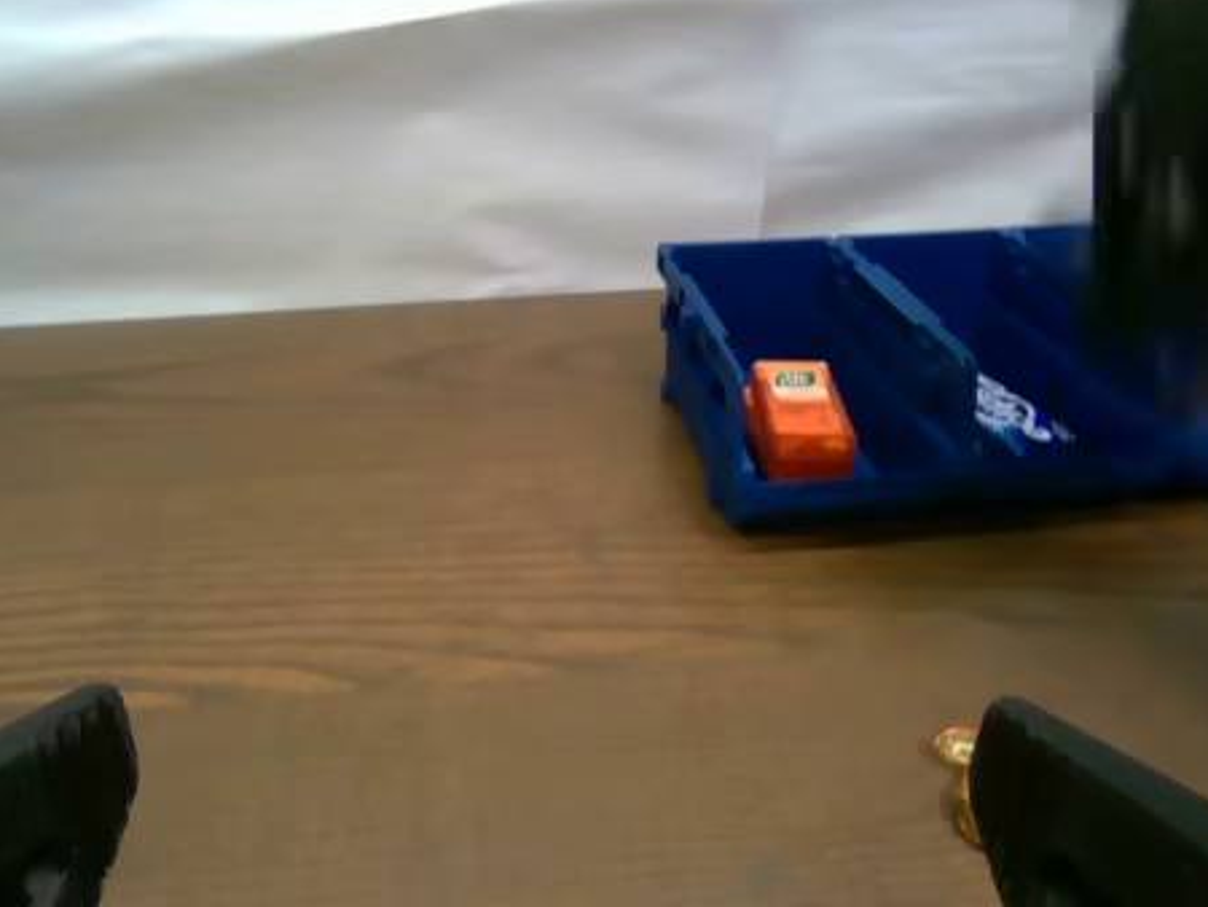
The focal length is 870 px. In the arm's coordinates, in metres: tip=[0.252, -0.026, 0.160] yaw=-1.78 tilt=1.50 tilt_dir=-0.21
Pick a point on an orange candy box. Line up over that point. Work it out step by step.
Orange candy box: pixel (801, 417)
Spot straight below the gripper: below the picture
Error right in the picture ≈ 0.099 m
Error up in the picture ≈ 0.277 m
Picture right, in the arm's axes = (cos(yaw), sin(yaw)) = (cos(-1.78), sin(-1.78)) = (-0.208, -0.978)
Picture up, in the arm's axes = (-sin(yaw), cos(yaw)) = (0.978, -0.208)
Move = error right · picture right + error up · picture up = 0.099 · (-0.208, -0.978) + 0.277 · (0.978, -0.208) = (0.250, -0.154) m
New position = tip + move = (0.252, -0.026) + (0.250, -0.154) = (0.502, -0.180) m
Distance to move = √(0.250² + (-0.154)²) = 0.294 m
Lined up before moving (within 0.02 m)? 0.294 ≥ 0.02, so no
